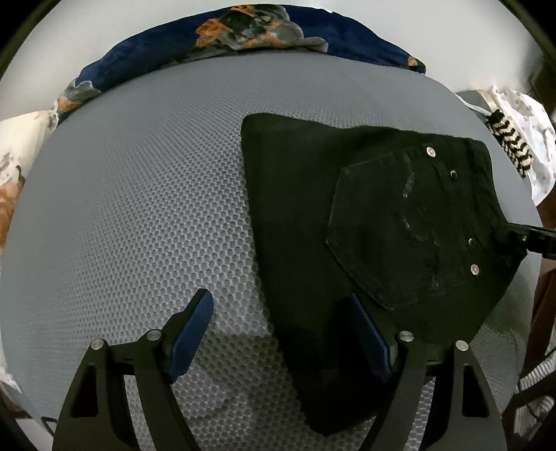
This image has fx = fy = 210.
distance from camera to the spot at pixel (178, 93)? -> About 0.251 meters
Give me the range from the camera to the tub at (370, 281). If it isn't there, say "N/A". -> N/A
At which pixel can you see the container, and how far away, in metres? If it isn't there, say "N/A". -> N/A
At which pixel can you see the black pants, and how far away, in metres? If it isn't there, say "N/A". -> (347, 226), 0.152 meters
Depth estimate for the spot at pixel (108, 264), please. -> About 0.140 meters
